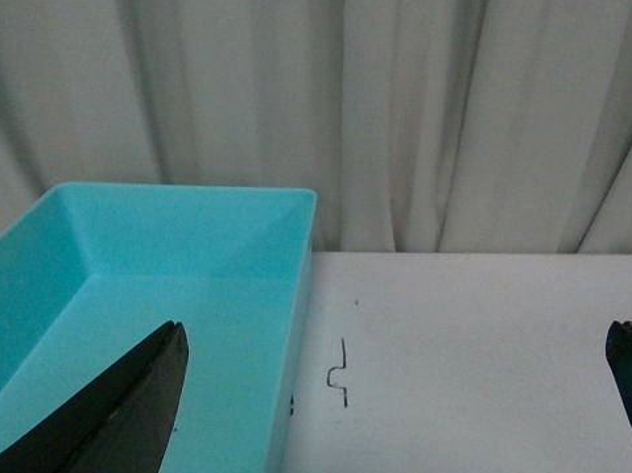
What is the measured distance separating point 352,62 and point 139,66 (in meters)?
0.186

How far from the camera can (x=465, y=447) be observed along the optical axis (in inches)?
14.86

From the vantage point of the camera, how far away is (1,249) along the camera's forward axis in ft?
1.394

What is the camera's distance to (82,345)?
463 millimetres

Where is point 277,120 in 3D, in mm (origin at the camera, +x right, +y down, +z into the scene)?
(-35, -107, 484)

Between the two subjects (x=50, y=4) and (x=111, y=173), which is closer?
(x=50, y=4)

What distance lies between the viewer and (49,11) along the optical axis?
0.426 metres

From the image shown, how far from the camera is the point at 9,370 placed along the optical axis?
43.3 centimetres

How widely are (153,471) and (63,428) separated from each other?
0.023 m

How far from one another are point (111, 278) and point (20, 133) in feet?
0.536

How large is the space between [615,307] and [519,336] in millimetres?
113

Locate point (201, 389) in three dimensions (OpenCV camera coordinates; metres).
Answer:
(-0.089, 0.119, 0.421)

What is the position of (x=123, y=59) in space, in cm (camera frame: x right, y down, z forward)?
(-16.2, -14.9, 44.4)

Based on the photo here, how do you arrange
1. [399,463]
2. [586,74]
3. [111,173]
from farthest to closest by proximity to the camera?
[111,173], [586,74], [399,463]

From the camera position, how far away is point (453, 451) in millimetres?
376

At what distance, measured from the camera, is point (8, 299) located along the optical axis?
0.432 metres

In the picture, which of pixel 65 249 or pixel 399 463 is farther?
pixel 65 249

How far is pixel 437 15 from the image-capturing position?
420 mm

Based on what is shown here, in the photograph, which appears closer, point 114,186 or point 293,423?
point 293,423

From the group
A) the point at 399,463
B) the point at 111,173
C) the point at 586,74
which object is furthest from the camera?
the point at 111,173

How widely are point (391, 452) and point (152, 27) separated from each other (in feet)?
1.283

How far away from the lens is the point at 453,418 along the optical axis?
1.307 feet

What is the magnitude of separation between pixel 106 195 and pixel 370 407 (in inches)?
11.97
